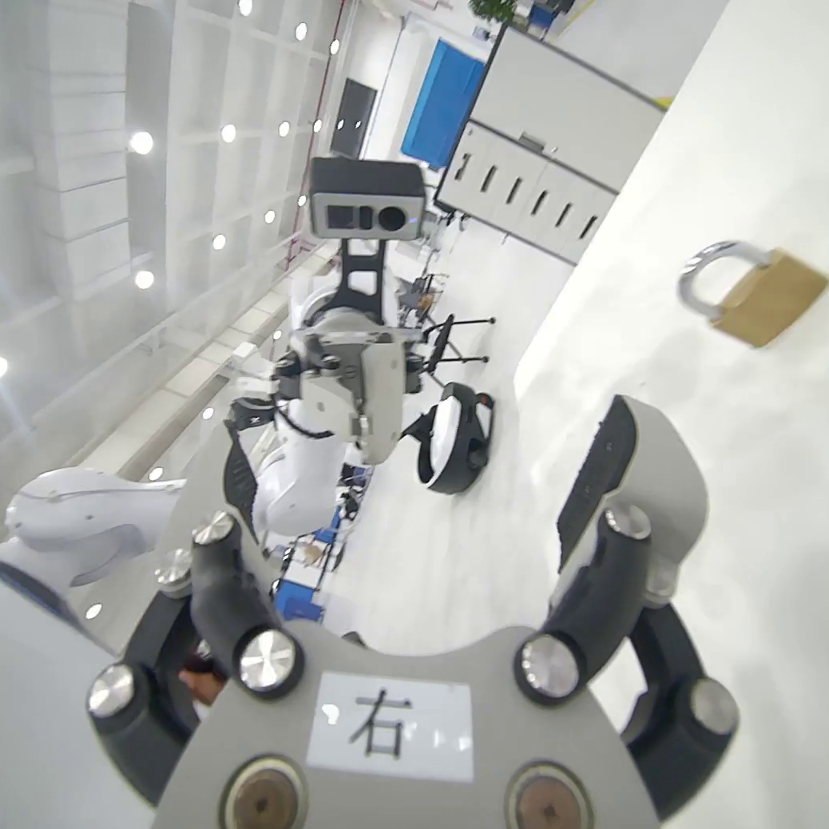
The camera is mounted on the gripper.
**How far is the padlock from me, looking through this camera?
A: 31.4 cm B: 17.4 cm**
B

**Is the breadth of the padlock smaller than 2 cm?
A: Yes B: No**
B

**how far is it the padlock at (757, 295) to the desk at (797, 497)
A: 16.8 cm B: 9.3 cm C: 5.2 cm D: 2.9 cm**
B

